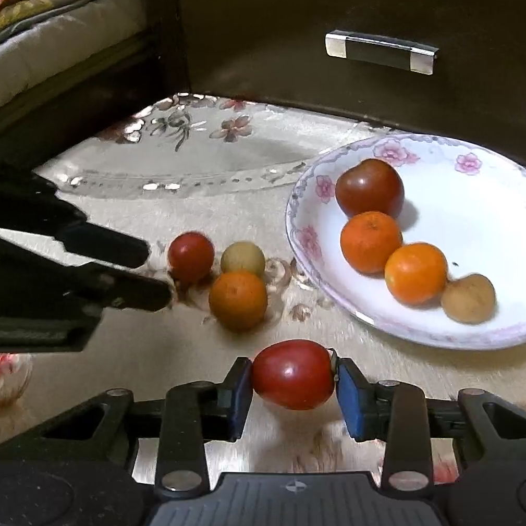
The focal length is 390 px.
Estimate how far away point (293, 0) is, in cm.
26.9
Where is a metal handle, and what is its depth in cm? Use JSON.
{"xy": [382, 52], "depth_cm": 25.3}
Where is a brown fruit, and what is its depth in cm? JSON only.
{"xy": [468, 297], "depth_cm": 17.5}
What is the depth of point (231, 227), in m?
0.258
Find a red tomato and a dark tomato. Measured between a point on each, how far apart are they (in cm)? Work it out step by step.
Red tomato: at (293, 374), depth ≈ 12.7 cm
Dark tomato: at (369, 187), depth ≈ 21.8 cm
Difference across the image ≈ 9.4 cm
Depth difference = 21.8 - 12.7 = 9.1 cm
Total distance = sqrt(difference across the image^2 + depth difference^2) = sqrt(9.4^2 + 9.1^2) = 13.1 cm
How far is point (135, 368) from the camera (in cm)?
18.9
